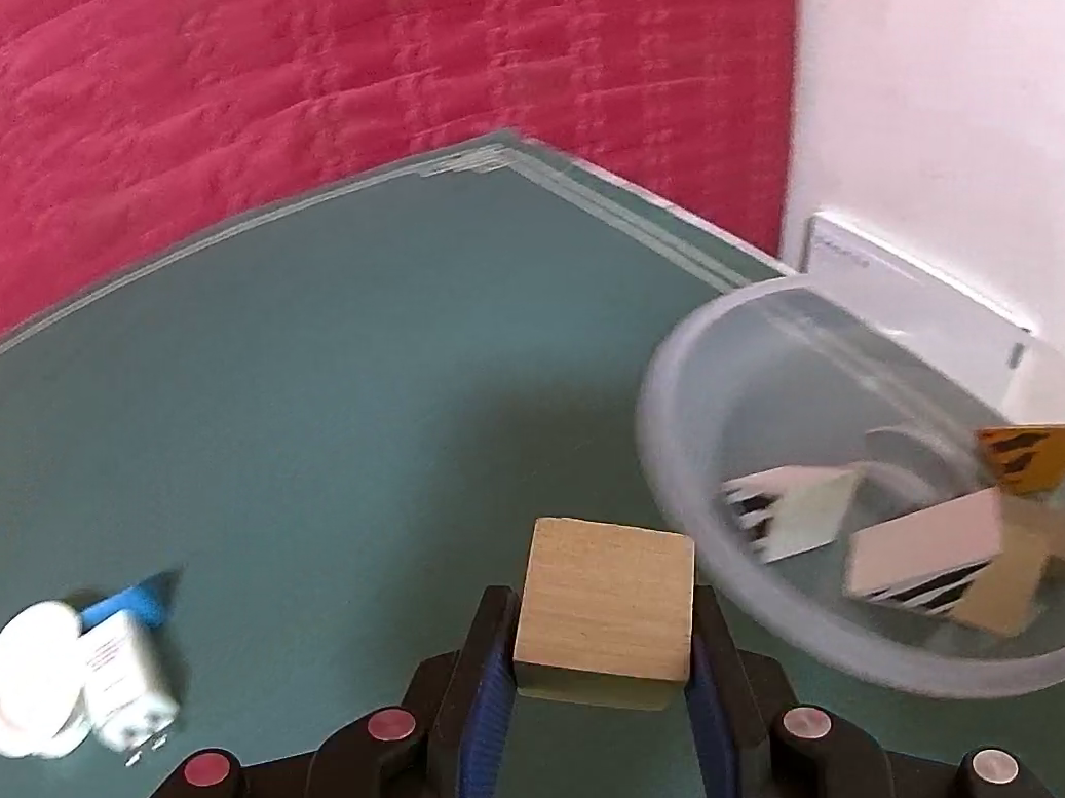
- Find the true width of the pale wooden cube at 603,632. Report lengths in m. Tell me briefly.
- 0.029 m wide.
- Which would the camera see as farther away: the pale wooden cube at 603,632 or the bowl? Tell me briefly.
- Probably the bowl.
